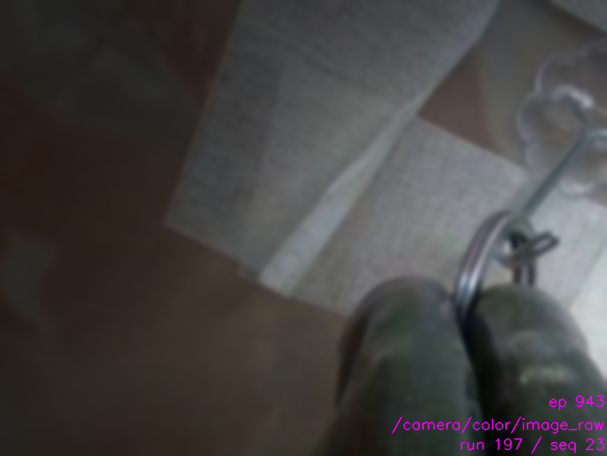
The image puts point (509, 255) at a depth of 12.3 centimeters.
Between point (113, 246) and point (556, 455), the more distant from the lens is point (113, 246).
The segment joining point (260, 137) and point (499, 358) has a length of 5.3 centimeters.
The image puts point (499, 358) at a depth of 8.0 centimeters.
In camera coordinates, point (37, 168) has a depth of 11.6 centimeters.
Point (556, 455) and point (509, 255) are 6.5 centimeters apart.
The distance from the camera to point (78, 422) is 12.8 centimeters.
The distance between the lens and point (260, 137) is 11.7 centimeters.
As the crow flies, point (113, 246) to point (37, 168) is 1.5 centimeters.
